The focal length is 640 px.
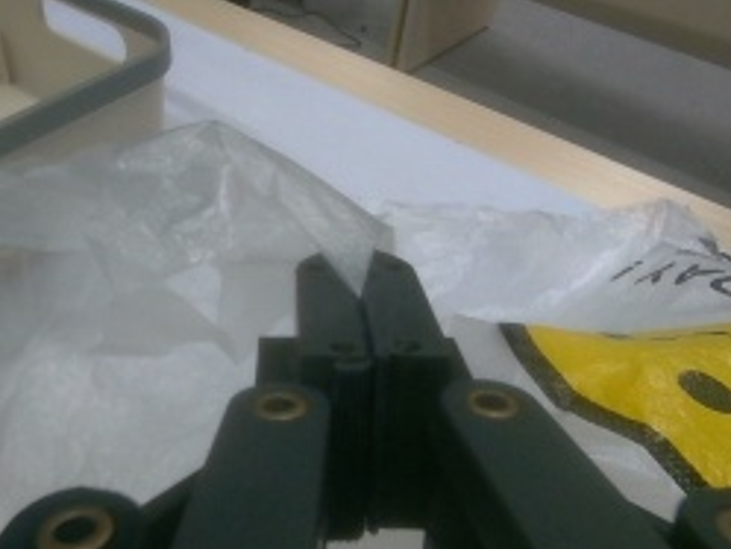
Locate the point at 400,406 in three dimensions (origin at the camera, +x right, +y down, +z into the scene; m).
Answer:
(0.004, 0.016, 0.079)

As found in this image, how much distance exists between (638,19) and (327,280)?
63.82 inches

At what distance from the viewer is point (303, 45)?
57.7 centimetres

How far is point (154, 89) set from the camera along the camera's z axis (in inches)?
13.27

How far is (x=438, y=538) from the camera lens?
0.076 meters

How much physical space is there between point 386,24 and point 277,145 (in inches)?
72.38

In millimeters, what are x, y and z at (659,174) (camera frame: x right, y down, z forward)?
(767, -265, 1772)

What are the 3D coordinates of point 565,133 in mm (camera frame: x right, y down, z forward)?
(556, -399, 1862)

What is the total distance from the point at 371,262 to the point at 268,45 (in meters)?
0.510

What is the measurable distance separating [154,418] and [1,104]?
0.285 metres

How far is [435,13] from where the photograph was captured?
1894 millimetres

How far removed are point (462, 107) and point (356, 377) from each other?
0.486 m

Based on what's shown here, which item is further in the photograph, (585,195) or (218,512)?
(585,195)

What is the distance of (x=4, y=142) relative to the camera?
10.45 inches

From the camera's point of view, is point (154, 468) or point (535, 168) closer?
point (154, 468)

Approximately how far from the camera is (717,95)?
2.137 m

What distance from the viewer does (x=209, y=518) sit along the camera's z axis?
0.172ft

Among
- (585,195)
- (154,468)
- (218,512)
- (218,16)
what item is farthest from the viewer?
(218,16)

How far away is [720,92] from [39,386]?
2353 millimetres

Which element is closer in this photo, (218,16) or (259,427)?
(259,427)

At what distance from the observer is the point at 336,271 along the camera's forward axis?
108mm

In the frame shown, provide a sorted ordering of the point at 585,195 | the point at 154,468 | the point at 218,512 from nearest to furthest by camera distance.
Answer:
the point at 218,512
the point at 154,468
the point at 585,195

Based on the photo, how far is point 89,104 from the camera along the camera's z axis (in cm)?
29.8
